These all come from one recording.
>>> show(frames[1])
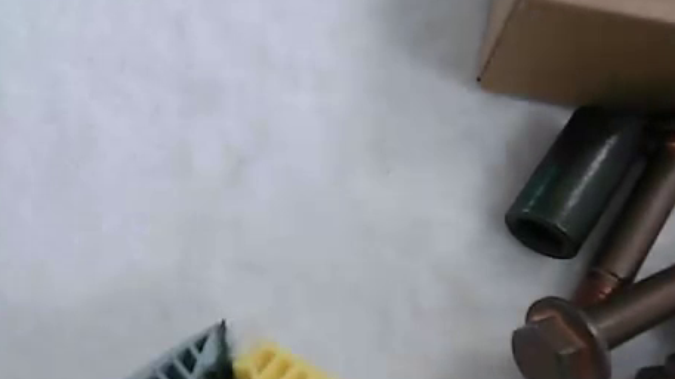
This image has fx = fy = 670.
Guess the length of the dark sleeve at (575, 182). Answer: About 4.1cm.
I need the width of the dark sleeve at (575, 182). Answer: 1.8cm, roughly.
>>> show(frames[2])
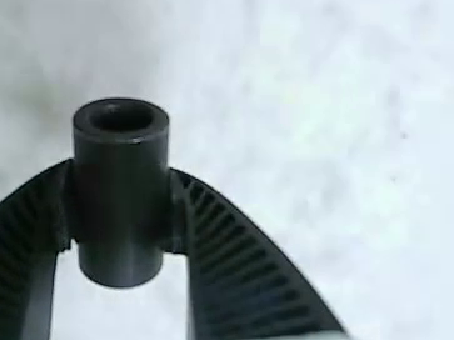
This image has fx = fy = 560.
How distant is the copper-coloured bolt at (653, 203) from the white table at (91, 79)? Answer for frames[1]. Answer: It comes to 15.0cm.
